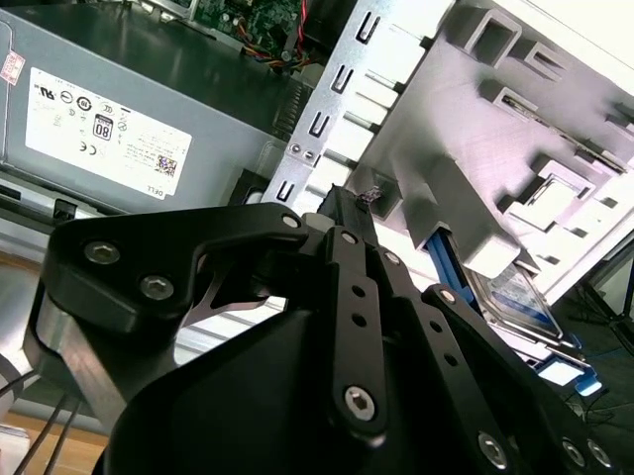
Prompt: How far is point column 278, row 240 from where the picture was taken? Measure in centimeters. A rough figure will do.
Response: about 11 centimeters

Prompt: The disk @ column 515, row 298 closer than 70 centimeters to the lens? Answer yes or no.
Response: yes

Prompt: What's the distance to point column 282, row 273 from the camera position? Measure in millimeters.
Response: about 113 millimeters

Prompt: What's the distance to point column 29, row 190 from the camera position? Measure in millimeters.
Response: about 203 millimeters

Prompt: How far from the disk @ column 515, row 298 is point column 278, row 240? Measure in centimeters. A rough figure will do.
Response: about 27 centimeters

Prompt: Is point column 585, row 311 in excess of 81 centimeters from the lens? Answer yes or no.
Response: yes

